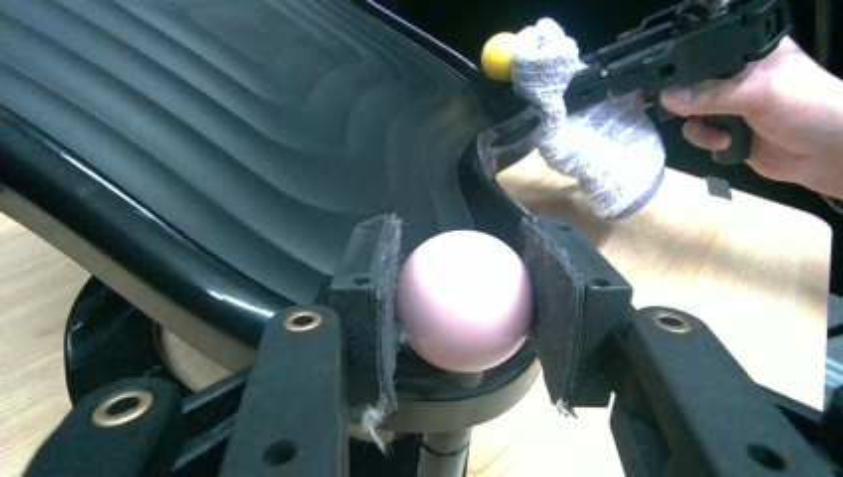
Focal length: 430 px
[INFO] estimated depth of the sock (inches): 11.4
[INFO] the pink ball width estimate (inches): 1.1
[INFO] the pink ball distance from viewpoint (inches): 3.5
